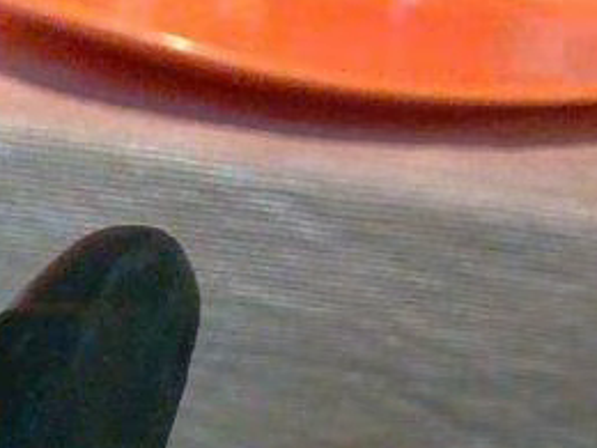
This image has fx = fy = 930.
From the surface at <267, 175> to the surface at <545, 191> it is 5.3 centimetres.
From the surface at <26, 28> to the surface at <132, 28> it is 6.9 centimetres.
From the surface at <44, 201> to the surface at <561, 187> it is 9.8 centimetres.
The depth of the surface at <44, 201> is 18.2 centimetres.
